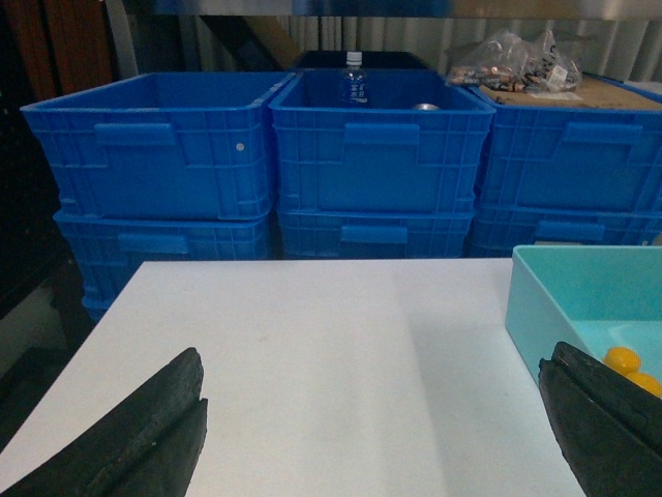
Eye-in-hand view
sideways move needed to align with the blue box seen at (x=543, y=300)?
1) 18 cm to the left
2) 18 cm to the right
2) 18 cm to the right
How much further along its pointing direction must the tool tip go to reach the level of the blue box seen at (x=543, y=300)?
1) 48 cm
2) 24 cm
2) 24 cm
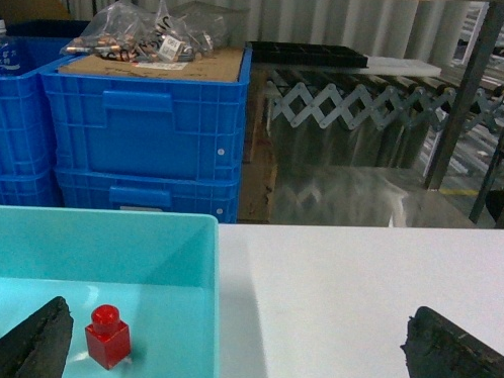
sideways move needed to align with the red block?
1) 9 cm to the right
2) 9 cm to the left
2) 9 cm to the left
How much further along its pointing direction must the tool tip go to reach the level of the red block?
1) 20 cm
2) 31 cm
1) 20 cm
